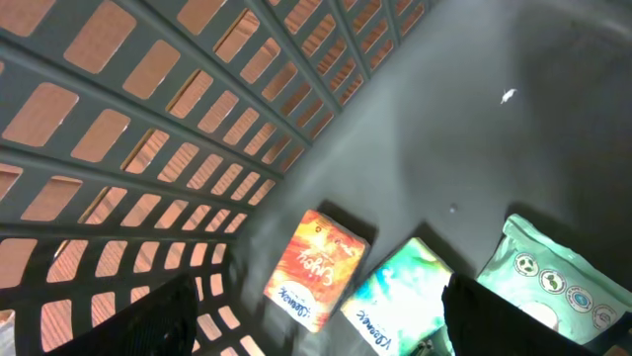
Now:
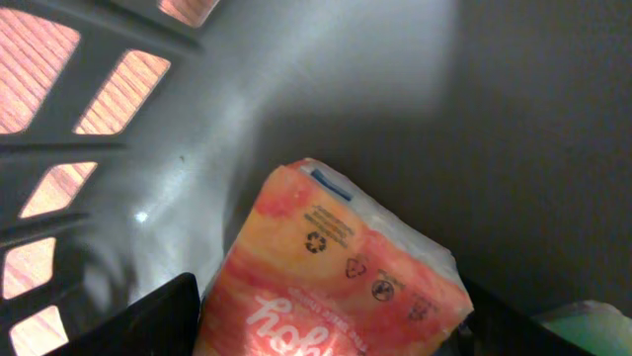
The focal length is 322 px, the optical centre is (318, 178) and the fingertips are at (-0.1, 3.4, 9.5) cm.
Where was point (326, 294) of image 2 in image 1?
[321, 245]
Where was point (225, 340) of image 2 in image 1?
[289, 267]
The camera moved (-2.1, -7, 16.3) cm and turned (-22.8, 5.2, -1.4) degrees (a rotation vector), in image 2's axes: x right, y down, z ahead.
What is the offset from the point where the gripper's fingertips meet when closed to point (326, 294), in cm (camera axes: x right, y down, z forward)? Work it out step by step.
In image 1: (321, 245)
Lens distortion: small
With the camera's turn undone = (321, 245) rotated by (22.8, -5.2, 1.4) degrees = (291, 115)
Disparity in y = 115 - 294 = -179 px
Pixels from centre = 115 - 178 = -63 px
Depth = (focal length × move down - pixels from centre × move ahead) / disparity = (322 × (-7) - (-63) × 16.3) / (-179) = (-2254 - (-1026.9)) / (-179) = -1227.1 / (-179) = 6.9 cm
Right of the camera = (x - centre x) × depth / focal length = (326 - 318) × 6.9 / 322 = 0.2 cm
Down from the camera = (y - centre y) × depth / focal length = (294 - 178) × 6.9 / 322 = 2.5 cm
Offset = (right, down, depth) - fingertips = (0.2, 2.5, 6.9) - (-0.1, 3.4, 9.5) = (0.3, -0.9, -2.6) cm
Between the fingers? no
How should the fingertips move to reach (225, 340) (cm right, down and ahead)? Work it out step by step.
In image 1: (289, 267)
Lens distortion: small
With the camera's turn undone = (289, 267) rotated by (22.8, -5.2, 1.4) degrees = (259, 136)
Disparity in y = 136 - 340 = -204 px
Pixels from centre = 136 - 178 = -42 px
Depth = (focal length × move down - pixels from centre × move ahead) / disparity = (322 × (-7) - (-42) × 16.3) / (-204) = (-2254 - (-684.6)) / (-204) = -1569.4 / (-204) = 7.7 cm
Right of the camera = (x - centre x) × depth / focal length = (225 - 318) × 7.7 / 322 = -2.2 cm
Down from the camera = (y - centre y) × depth / focal length = (340 - 178) × 7.7 / 322 = 3.9 cm
Offset = (right, down, depth) - fingertips = (-2.2, 3.9, 7.7) - (-0.1, 3.4, 9.5) = (-2.1, 0.5, -1.8) cm
Between the fingers? maybe
